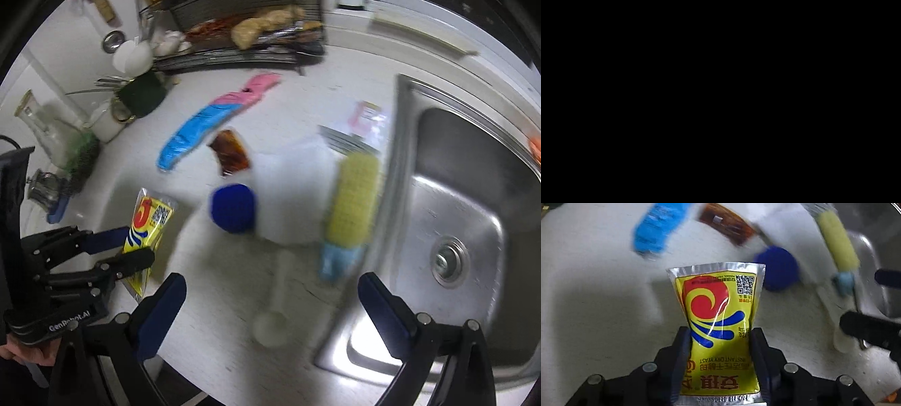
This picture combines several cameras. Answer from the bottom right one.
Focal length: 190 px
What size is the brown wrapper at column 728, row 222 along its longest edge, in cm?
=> The overall length of the brown wrapper at column 728, row 222 works out to 6.6 cm.
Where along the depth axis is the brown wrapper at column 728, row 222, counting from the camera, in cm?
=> In camera coordinates, the brown wrapper at column 728, row 222 has a depth of 21.3 cm.
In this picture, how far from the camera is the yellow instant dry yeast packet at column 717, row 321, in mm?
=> In camera coordinates, the yellow instant dry yeast packet at column 717, row 321 has a depth of 114 mm.
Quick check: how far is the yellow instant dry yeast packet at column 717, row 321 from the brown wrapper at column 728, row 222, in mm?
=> The real-world distance between the yellow instant dry yeast packet at column 717, row 321 and the brown wrapper at column 728, row 222 is approximately 136 mm.
